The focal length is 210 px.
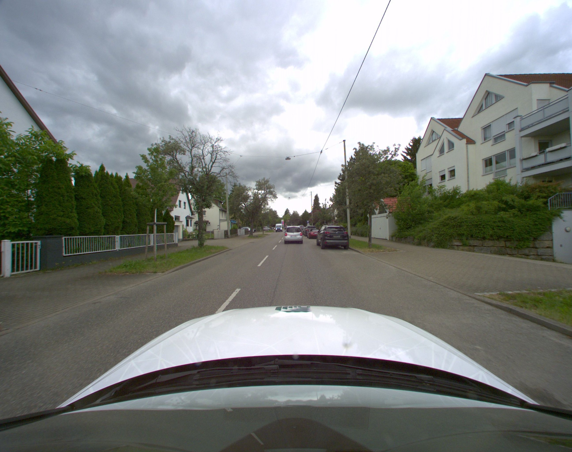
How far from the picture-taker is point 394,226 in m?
18.6

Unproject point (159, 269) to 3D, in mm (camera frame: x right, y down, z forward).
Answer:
(-5013, 1677, 8196)

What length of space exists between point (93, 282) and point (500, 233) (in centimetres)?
1818

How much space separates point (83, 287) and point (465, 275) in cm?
1097

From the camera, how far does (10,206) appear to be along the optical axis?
8.21m

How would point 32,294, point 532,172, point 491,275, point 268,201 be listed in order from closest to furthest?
point 32,294
point 491,275
point 532,172
point 268,201

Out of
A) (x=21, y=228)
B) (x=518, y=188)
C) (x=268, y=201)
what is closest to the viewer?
(x=21, y=228)

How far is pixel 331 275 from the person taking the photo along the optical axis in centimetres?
663

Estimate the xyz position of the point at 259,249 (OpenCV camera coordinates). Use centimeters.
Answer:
(-215, 172, 1523)

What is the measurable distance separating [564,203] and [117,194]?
2475 cm

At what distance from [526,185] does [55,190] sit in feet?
77.1

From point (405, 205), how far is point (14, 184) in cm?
2113

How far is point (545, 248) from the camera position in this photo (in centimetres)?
1137

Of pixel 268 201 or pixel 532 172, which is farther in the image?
pixel 268 201

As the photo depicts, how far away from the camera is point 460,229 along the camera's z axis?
40.2 feet

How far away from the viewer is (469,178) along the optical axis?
18771mm

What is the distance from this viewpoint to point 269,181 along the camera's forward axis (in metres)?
33.6

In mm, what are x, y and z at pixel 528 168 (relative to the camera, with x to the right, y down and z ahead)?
(16063, -3719, 14437)

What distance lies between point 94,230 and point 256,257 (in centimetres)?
751

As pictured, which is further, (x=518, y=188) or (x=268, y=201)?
(x=268, y=201)

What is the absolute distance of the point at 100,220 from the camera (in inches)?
393

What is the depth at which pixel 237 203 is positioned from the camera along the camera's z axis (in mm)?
30289

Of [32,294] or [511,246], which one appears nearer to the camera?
[32,294]
